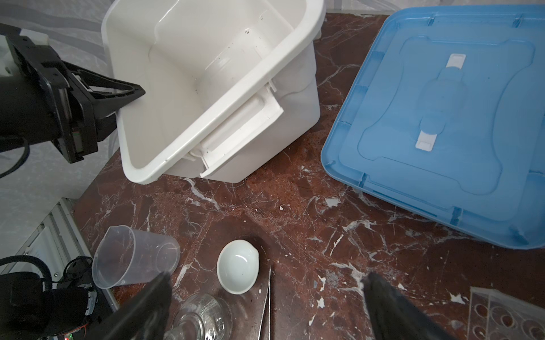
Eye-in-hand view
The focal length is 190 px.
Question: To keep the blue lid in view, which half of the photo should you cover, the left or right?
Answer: Left

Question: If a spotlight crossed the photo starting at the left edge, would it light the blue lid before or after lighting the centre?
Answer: After

